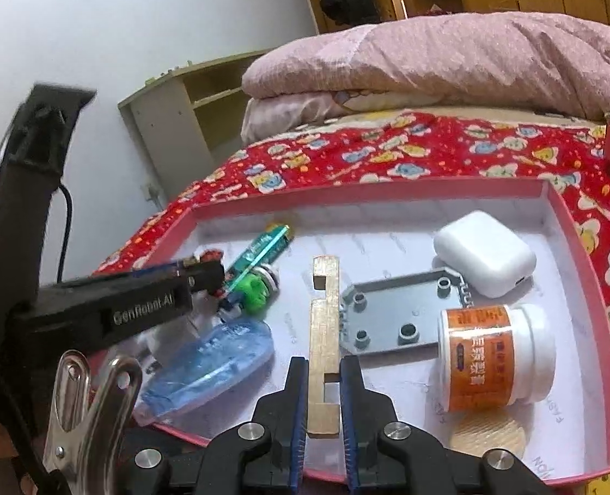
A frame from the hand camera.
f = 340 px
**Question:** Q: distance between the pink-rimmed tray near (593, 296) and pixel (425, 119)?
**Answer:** Around 38.0 cm.

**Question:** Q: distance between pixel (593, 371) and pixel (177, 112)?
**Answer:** Around 144.2 cm.

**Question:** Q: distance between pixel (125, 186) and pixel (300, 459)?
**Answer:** Around 155.3 cm.

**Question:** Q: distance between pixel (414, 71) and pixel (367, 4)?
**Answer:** Around 249.2 cm.

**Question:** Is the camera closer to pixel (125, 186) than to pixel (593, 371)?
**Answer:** No.

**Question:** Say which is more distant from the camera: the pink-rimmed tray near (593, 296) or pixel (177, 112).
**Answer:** Pixel (177, 112).

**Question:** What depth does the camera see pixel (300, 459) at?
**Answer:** Around 7.0 cm.

